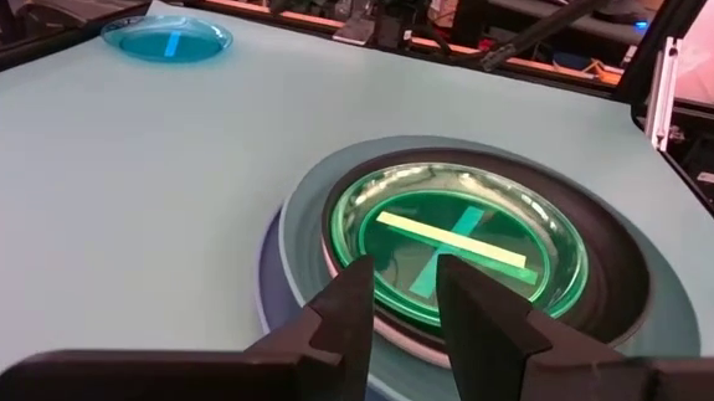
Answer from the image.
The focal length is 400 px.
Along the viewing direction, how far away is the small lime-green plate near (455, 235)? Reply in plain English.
26.4 centimetres or so.

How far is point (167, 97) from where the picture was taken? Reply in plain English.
Somewhere near 41.6 centimetres.

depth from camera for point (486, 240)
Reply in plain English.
About 26.2 centimetres.

